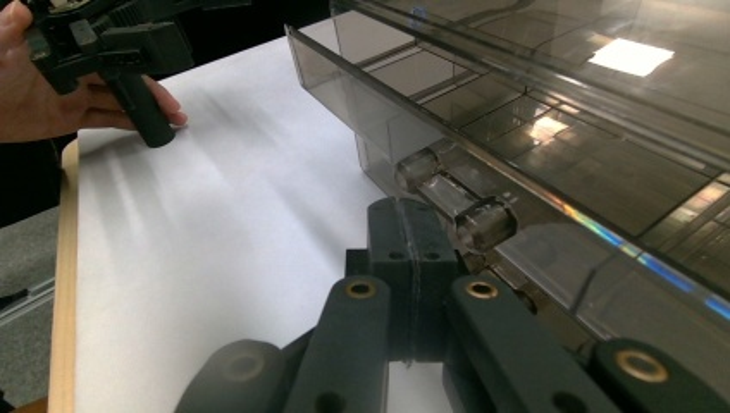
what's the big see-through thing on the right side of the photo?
It's a clear plastic drawer unit with one drawer pulled open.
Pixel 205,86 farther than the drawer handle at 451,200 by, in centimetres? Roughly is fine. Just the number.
28
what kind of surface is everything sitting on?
A white tabletop
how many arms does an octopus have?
An octopus has eight arms.
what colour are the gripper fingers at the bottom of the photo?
They're dark grey, close to black.
